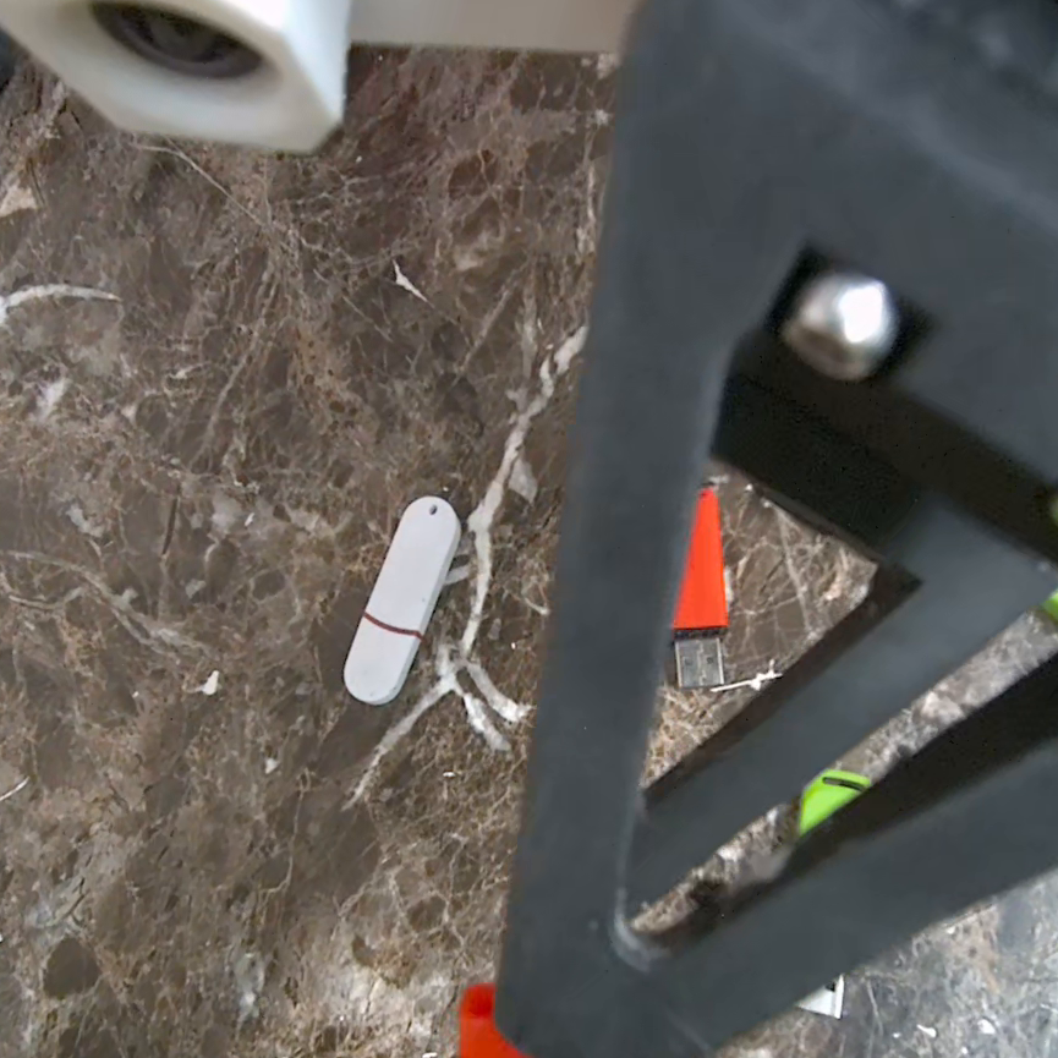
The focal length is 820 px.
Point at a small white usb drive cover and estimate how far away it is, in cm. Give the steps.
Location: (418, 554)
Endpoints: (363, 701), (440, 499)
Size in the image = √((440 - 363)² + (701 - 499)²) = 216 px
True size ≈ 6.0 cm
Distance from the camera = focal length · true size / size in the image = 820 · 6.0 / 216 = 22.8 cm
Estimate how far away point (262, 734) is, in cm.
24.5
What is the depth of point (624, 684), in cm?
6.5
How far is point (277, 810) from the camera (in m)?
0.240
